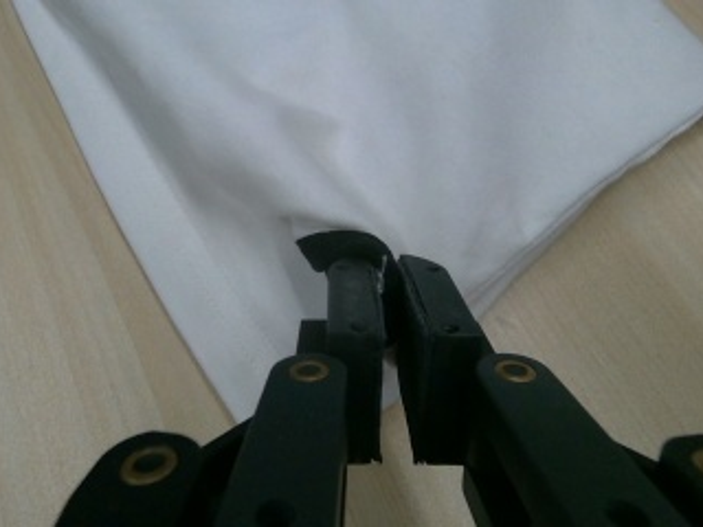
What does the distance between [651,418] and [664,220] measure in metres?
0.058

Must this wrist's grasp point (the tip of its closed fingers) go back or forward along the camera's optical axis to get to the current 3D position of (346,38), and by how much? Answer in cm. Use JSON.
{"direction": "forward", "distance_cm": 2.8}

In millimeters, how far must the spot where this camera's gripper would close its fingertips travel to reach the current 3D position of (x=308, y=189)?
31

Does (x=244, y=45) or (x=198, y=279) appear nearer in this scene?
(x=198, y=279)

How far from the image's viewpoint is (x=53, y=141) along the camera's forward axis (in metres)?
0.147

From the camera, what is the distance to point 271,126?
0.407ft

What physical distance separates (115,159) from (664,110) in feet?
0.534

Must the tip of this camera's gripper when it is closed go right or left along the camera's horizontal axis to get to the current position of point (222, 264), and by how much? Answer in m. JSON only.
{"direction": "left", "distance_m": 0.035}

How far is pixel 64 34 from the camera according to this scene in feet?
0.519

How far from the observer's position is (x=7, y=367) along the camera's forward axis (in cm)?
12.4

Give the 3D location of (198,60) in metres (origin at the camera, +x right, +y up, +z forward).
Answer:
(-0.044, 0.059, 0.136)

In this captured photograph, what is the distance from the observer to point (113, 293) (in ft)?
0.432

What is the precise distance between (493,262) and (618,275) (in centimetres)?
5.4

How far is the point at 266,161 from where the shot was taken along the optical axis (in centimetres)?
11.8

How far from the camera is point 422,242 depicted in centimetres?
11.0

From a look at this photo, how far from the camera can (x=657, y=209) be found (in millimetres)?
144

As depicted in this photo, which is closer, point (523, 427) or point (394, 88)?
point (523, 427)

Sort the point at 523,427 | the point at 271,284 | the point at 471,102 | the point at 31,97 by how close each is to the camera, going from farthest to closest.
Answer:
1. the point at 31,97
2. the point at 471,102
3. the point at 271,284
4. the point at 523,427

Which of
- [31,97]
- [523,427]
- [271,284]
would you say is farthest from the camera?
[31,97]

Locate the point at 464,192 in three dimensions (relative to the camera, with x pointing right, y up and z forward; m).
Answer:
(0.027, 0.017, 0.116)

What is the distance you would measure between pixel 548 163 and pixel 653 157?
0.184 ft

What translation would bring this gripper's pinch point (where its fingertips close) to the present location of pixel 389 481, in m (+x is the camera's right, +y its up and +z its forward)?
(0.004, -0.045, 0.004)

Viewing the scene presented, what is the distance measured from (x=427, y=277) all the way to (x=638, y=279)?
0.261 feet

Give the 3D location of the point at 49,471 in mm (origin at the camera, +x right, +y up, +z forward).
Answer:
(-75, -52, 115)

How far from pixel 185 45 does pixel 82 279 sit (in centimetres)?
7.5

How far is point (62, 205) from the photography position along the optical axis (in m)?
0.140

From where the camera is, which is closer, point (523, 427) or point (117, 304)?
point (523, 427)
